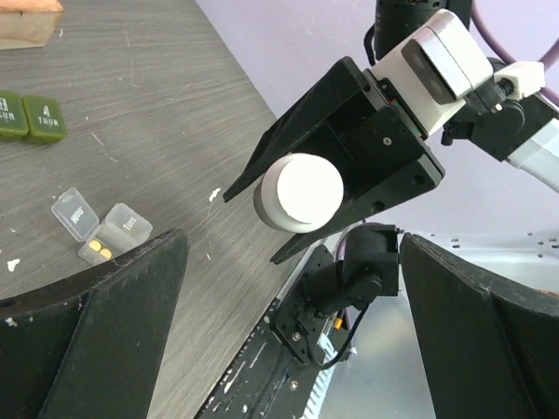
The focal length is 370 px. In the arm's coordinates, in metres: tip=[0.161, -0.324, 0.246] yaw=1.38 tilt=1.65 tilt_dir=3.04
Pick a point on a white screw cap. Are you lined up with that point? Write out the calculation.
White screw cap: at (299, 195)
Where the gripper would land if lowered vertically: (57, 378)
Offset right in the picture ≈ 0.024 m
Offset up in the picture ≈ 0.059 m
Picture right, in the arm's axes = (cos(yaw), sin(yaw)) = (cos(1.38), sin(1.38)) = (0.190, 0.982)
Picture up, in the arm's axes = (-sin(yaw), cos(yaw)) = (-0.982, 0.190)
Move = offset right × picture right + offset up × picture up = 0.024 × (0.190, 0.982) + 0.059 × (-0.982, 0.190) = (-0.053, 0.035) m
Goal = tip + move = (0.161, -0.324) + (-0.053, 0.035) = (0.108, -0.289) m
Distance to move = √((-0.053)² + 0.035²) = 0.064 m
Lined up (within 0.02 m)? 0.064 ≥ 0.02, so no
